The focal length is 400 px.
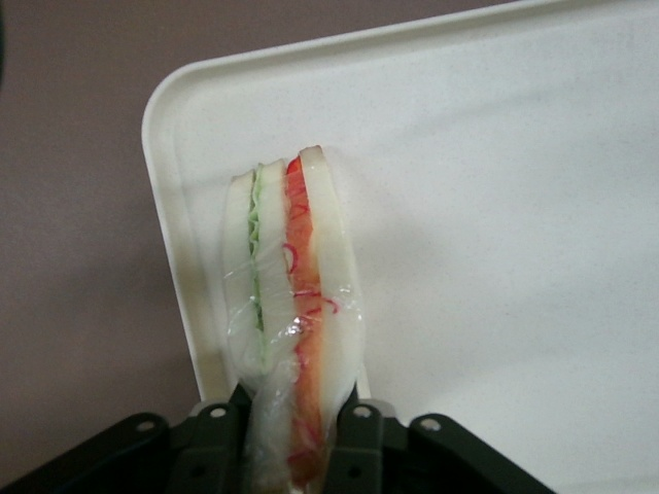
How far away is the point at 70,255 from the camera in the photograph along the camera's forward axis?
209 mm

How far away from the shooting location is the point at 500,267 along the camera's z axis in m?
0.20

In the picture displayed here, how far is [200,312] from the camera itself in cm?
20.6

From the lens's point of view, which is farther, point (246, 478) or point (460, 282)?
point (460, 282)

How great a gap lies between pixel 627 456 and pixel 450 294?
0.431 ft

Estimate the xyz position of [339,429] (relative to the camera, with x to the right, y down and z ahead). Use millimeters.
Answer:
(2, 49, 110)

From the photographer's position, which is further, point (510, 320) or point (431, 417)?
point (510, 320)

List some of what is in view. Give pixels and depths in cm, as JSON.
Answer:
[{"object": "sandwich", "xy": [291, 310], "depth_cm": 13.1}]

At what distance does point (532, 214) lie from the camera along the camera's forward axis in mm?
196

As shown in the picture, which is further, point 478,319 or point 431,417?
point 478,319

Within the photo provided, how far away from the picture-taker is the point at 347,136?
7.62 inches

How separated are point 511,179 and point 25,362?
0.28 metres

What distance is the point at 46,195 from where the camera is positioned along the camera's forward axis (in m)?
0.20

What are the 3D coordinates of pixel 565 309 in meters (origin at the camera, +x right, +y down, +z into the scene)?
(0.119, 0.029, 0.203)

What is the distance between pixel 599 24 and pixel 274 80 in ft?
0.50

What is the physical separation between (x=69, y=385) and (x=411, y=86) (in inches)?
9.46

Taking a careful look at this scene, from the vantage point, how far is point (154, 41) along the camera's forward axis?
0.627 feet

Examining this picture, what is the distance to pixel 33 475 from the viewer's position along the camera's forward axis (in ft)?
0.30
